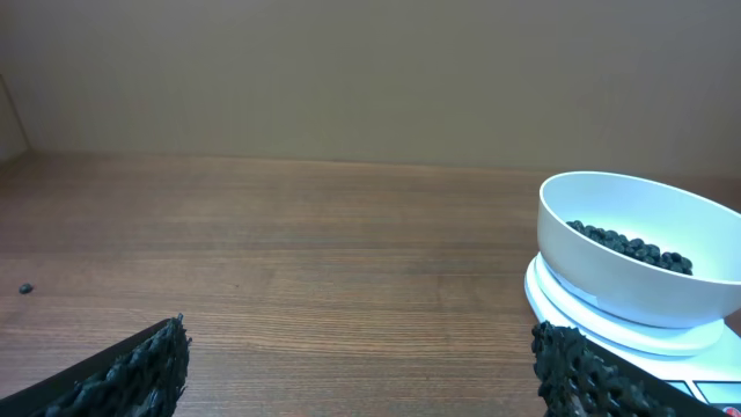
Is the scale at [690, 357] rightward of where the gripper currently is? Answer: yes
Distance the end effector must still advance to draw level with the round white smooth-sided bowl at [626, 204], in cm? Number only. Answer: 26.4
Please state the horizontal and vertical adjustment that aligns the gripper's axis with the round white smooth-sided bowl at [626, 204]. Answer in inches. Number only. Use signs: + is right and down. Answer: 10.0, 3.4
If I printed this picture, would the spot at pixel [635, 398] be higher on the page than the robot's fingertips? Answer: no
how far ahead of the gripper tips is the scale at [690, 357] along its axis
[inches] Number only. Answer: 5.1
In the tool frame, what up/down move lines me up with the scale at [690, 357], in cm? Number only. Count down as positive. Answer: 14.7
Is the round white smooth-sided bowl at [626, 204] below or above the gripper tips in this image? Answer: above
